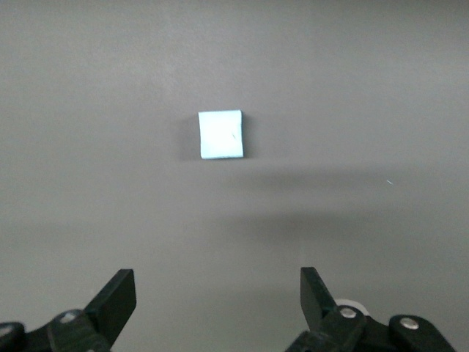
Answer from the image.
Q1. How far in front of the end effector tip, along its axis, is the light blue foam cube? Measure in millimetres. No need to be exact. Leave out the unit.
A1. 236

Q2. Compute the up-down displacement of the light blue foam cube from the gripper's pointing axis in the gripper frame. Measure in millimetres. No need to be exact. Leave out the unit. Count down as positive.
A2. -114

